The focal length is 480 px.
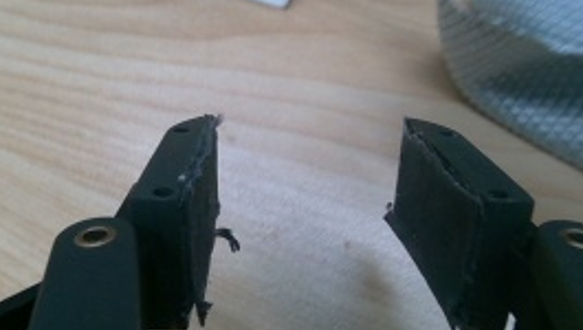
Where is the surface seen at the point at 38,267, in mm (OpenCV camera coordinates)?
(-66, 27, 123)

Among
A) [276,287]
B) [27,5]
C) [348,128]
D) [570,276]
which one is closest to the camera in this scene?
[570,276]

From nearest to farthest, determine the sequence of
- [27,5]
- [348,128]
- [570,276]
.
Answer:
[570,276] < [348,128] < [27,5]

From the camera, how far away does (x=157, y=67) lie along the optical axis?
157mm

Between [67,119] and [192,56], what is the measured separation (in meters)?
0.046

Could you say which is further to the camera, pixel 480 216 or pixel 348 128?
pixel 348 128

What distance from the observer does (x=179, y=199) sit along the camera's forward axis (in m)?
0.073

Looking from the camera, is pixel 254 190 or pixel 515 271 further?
pixel 254 190

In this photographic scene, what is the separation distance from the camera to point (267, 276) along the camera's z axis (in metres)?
0.123

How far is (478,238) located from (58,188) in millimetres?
112

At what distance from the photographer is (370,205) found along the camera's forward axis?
13.3cm

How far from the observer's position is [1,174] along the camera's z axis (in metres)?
0.136

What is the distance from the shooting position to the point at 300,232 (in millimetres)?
129

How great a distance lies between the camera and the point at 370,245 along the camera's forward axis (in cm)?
12.7

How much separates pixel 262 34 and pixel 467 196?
0.109 meters

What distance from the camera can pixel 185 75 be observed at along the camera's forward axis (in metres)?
0.156

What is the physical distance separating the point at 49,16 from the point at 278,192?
11.2 centimetres

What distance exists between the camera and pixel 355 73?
6.16 inches

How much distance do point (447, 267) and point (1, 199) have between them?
120 millimetres

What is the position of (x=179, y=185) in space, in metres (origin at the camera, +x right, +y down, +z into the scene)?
(-0.018, 0.003, 0.076)

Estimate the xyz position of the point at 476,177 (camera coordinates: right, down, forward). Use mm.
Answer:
(30, 2, 80)

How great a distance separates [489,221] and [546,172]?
0.254 feet

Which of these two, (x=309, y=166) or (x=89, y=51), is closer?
(x=309, y=166)
